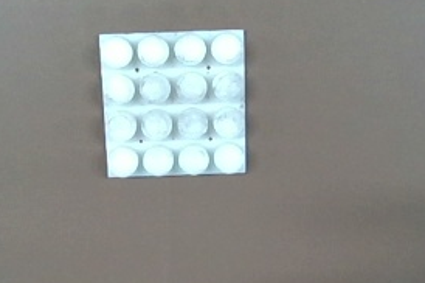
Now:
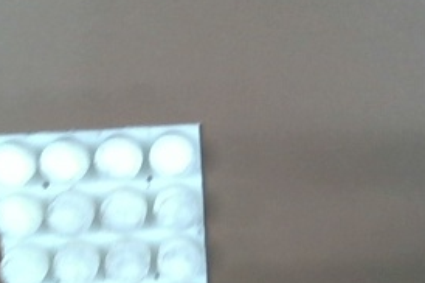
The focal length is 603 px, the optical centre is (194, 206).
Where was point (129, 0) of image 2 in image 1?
out of view
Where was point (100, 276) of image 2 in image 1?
[172, 134]
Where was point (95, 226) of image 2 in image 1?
[170, 99]
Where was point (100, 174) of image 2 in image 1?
[176, 61]
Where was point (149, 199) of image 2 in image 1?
[209, 80]
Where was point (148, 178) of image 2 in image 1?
[207, 67]
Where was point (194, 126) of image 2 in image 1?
[240, 31]
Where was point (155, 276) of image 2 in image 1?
[210, 138]
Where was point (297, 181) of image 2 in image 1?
[309, 71]
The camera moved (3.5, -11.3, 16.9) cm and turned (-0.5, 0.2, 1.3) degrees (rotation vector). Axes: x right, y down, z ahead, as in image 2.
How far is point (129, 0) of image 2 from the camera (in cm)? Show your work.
Match in image 1: out of view, so can't triangulate
Depth ≈ 34.6 cm
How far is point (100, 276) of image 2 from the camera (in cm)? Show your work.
Match in image 1: (172, 134)
Lens distortion: small
With the camera's turn undone = (172, 134) rotated by (0.5, -0.2, -1.3) degrees = (168, 129)
Disparity in y = 129 - 276 = -147 px
Pixels from centre = 129 - 206 = -77 px
Depth = (focal length · move down - pixels from centre · move ahead) / disparity = (603 · (-11.3) - (-77) · 16.9) / (-147) = (-6813.9 - (-1301.3)) / (-147) = -5512.6 / (-147) = 37.5 cm
